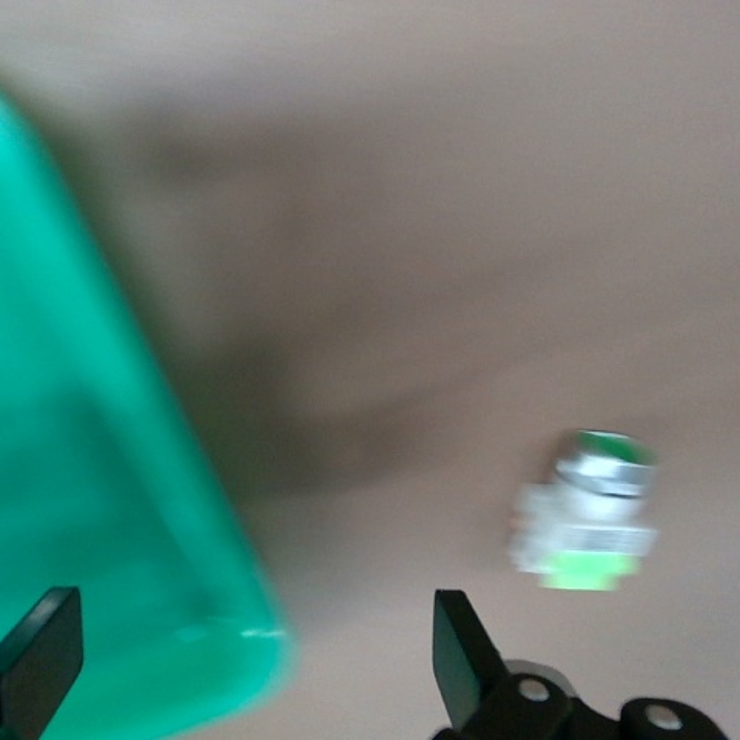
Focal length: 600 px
Before grasping the tray located at (30,353), what lateral and vertical alignment move is needed?
8.0 cm left; 6.6 cm up.
How far forward until the jaws are level with the tray located at (30,353)?
4.3 cm.
